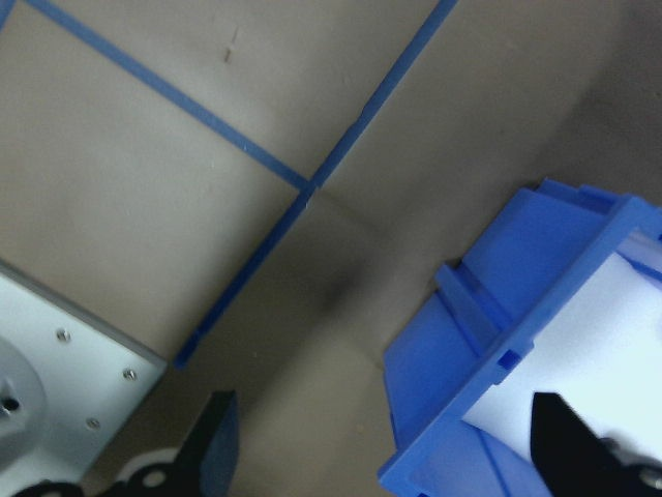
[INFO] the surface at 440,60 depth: 328mm.
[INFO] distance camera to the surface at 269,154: 344mm.
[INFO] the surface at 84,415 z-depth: 392mm.
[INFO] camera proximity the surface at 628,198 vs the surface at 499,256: The surface at 628,198.
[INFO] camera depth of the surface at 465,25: 322mm.
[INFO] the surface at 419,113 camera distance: 337mm.
